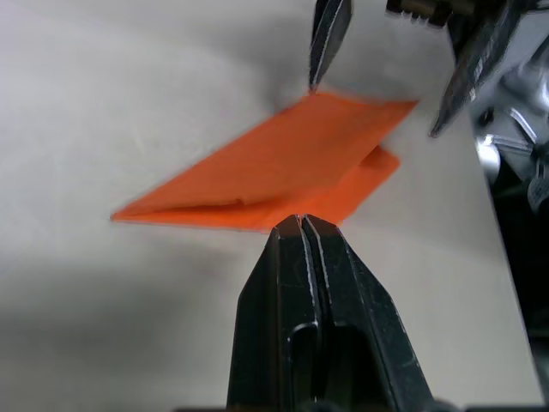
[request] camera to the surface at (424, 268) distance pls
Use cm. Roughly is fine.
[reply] 15 cm
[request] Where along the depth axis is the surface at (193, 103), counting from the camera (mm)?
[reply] 162 mm
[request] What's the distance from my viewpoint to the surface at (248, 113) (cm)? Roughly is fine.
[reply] 17 cm
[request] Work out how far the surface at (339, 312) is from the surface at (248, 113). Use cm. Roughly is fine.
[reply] 13 cm
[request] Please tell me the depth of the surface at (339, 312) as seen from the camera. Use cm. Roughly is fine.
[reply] 6 cm
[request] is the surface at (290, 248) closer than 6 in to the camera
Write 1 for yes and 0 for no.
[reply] 1
